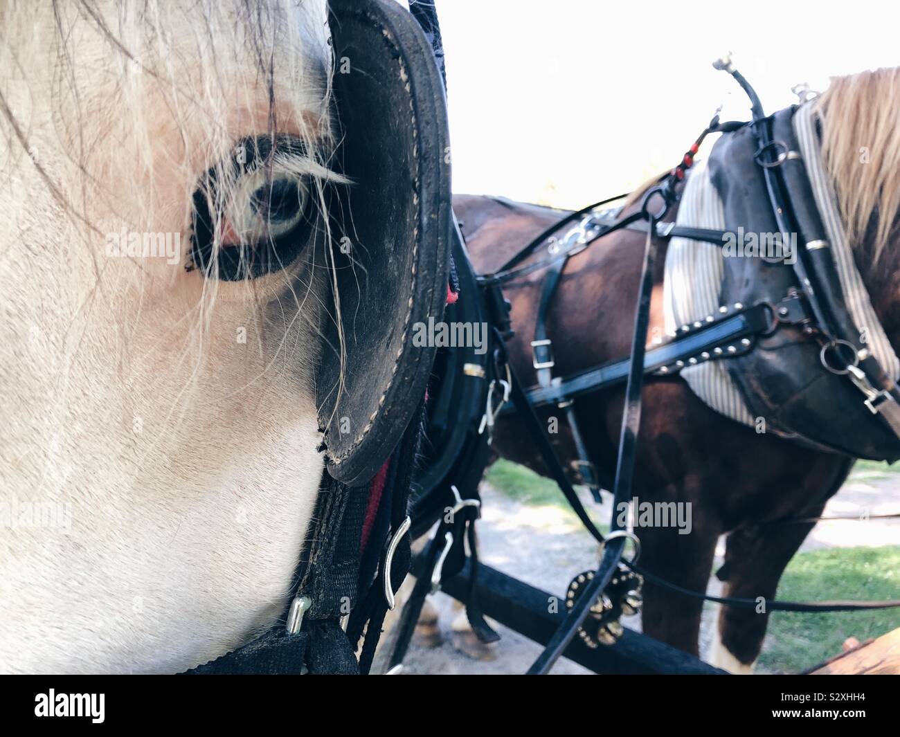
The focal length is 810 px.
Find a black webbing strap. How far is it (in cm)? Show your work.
Location: (622, 470)
Endpoints: (546, 672), (654, 219)
Size in pixels = sqrt((654 - 546)^2 + (672 - 219)^2) = 466 px
Actual size: about 95.0 cm
Distance = focal length * actual size / size in pixels = 810 * 95.0 / 466 = 165.1 cm
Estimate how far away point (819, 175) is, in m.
1.56
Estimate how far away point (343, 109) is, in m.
0.94
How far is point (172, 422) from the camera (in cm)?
86.8
